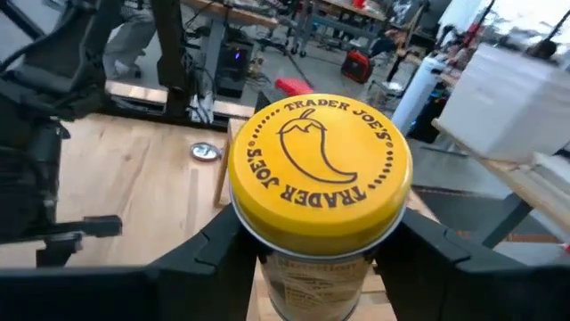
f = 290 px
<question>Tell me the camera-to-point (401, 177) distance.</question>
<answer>0.066 meters</answer>
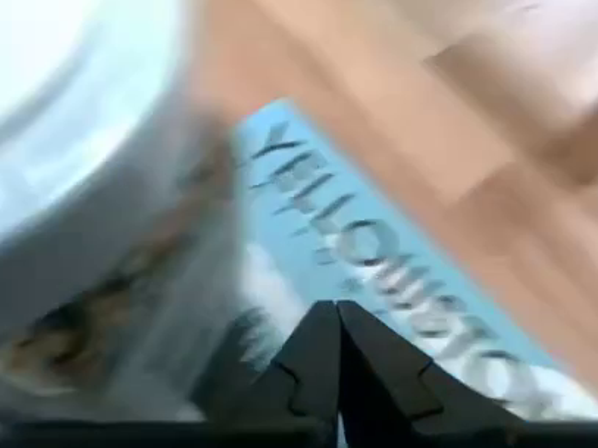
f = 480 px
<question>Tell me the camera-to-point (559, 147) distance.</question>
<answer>0.178 meters</answer>
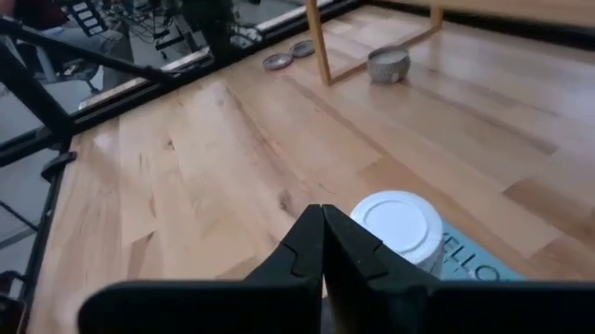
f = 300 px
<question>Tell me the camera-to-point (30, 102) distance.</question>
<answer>0.549 meters</answer>
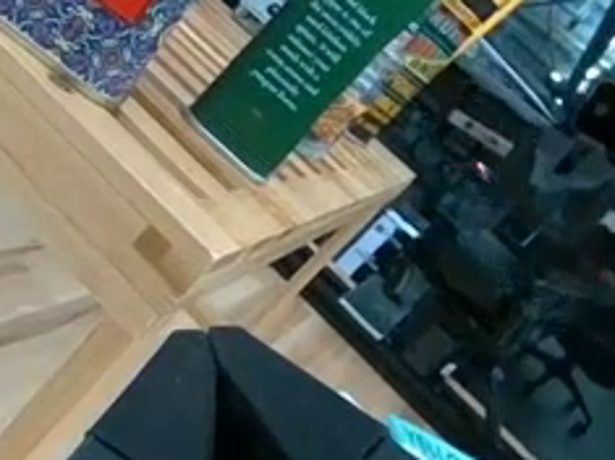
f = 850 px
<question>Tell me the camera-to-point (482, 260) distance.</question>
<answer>0.780 meters</answer>
